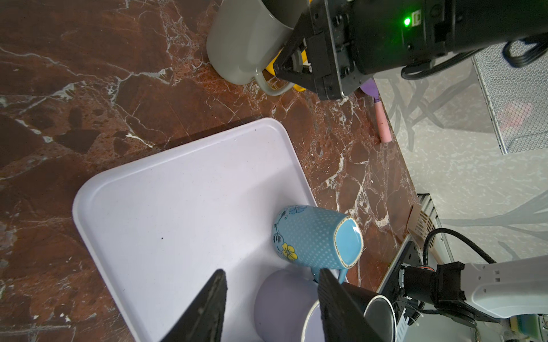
- Is the fingertip distance to the grey mug seen at (x=246, y=44) shorter than 9 cm?
- No.
